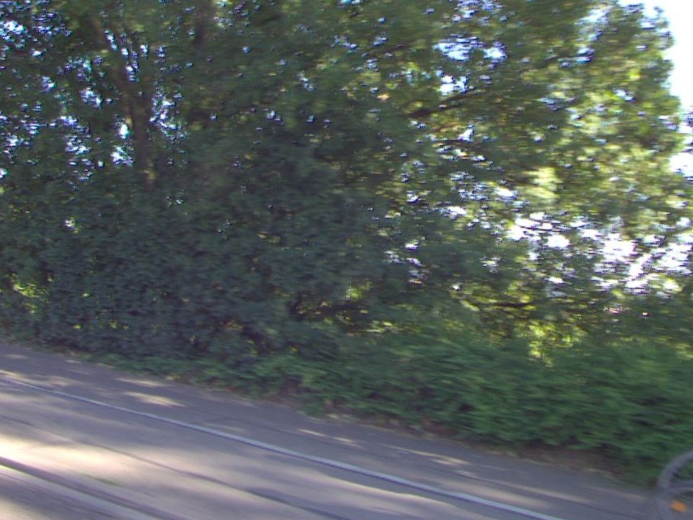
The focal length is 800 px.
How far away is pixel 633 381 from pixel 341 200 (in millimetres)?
3780

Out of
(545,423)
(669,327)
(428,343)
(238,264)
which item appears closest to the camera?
(545,423)

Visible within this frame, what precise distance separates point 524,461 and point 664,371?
165 centimetres

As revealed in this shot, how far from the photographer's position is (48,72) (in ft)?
41.6

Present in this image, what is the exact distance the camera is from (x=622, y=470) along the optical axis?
766 cm

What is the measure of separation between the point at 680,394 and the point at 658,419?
326mm

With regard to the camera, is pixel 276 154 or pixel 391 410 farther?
pixel 276 154

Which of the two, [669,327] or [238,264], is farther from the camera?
[238,264]

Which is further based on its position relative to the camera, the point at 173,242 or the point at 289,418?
the point at 173,242

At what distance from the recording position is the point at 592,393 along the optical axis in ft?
26.5

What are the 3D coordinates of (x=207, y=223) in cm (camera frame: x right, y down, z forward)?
(-183, -46, 1038)

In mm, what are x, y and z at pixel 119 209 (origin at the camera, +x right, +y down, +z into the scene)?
(-3249, -687, 11317)

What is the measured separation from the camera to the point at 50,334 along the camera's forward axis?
1114cm

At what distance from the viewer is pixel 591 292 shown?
10.3 m

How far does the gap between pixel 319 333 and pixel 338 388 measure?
0.66 m

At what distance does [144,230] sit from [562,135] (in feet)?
17.9

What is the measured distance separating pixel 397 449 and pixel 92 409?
310 centimetres

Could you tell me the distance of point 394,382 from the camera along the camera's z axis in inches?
348

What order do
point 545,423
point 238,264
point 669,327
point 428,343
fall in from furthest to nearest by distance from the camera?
point 238,264
point 428,343
point 669,327
point 545,423

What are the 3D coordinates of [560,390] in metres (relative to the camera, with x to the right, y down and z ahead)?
(2.15, 1.28, 8.15)

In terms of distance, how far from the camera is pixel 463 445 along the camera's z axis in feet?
27.5

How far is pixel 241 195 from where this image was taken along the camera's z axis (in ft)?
33.3

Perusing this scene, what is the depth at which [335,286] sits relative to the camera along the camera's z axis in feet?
31.7
